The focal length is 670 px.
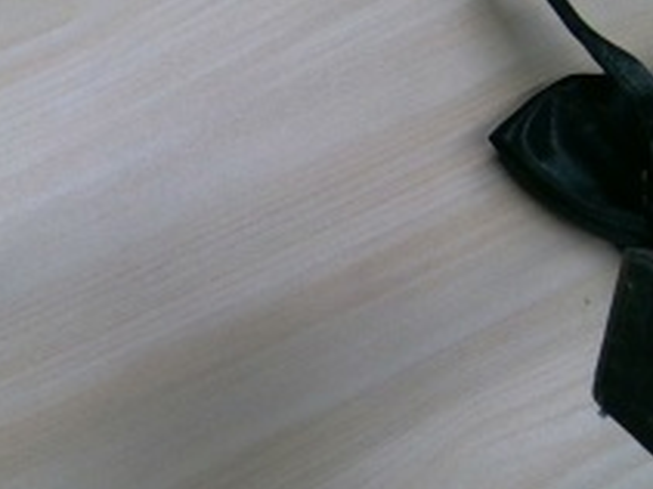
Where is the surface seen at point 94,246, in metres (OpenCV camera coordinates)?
(-0.059, 0.000, 0.165)

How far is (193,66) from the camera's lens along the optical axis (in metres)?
0.181

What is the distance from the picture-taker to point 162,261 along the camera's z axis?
6.58 inches

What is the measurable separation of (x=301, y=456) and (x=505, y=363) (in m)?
0.056

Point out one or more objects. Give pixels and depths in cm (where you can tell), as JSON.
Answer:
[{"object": "bow tie", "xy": [617, 131]}, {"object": "tabletop", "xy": [156, 131], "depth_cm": 17.5}]

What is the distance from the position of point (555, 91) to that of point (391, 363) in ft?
0.264

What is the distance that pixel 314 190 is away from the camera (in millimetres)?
178

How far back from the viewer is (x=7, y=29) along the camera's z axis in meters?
0.176

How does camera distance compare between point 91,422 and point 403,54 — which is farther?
point 403,54

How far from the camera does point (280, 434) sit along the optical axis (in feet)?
0.531

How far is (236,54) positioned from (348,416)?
100 millimetres

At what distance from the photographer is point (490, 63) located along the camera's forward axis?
195 millimetres

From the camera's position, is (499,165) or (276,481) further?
(499,165)

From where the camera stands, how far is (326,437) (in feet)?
0.537

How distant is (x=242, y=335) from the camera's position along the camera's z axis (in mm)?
166

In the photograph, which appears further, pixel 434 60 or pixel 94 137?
pixel 434 60

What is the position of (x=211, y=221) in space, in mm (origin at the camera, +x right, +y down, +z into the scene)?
(-30, -6, 172)

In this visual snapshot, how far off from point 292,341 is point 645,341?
0.296 ft
